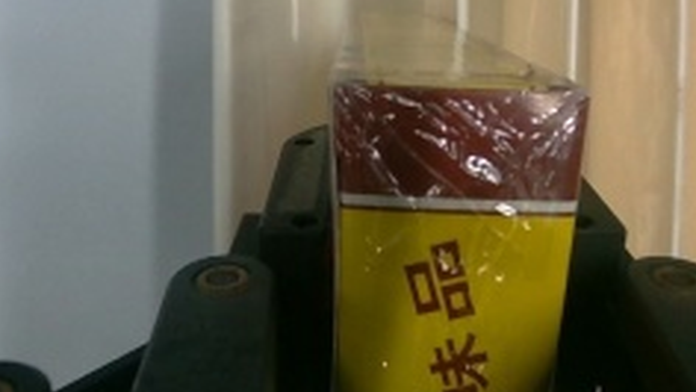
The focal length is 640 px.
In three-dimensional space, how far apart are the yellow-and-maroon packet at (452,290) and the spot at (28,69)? ~7.1 inches
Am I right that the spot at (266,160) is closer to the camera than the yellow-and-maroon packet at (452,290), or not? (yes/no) no
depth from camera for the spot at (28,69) ~7.8 inches
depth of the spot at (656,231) ~7.4 inches
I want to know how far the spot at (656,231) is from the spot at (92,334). ~7.0 inches
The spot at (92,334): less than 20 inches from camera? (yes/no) yes
